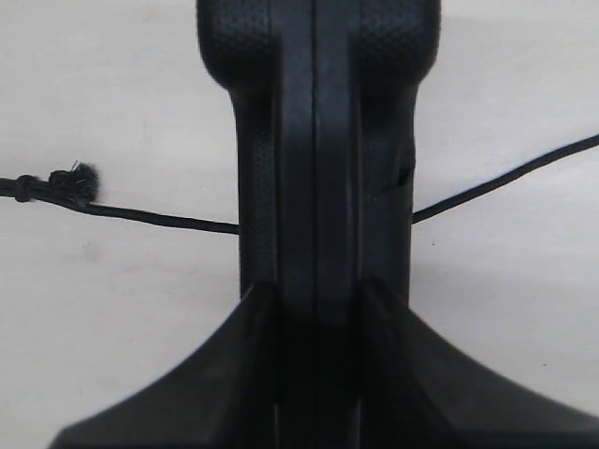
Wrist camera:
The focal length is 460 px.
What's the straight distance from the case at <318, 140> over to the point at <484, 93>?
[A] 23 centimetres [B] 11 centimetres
A
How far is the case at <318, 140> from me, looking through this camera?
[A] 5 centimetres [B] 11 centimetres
B
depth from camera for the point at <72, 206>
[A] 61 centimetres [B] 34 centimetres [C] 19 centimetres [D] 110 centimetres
B
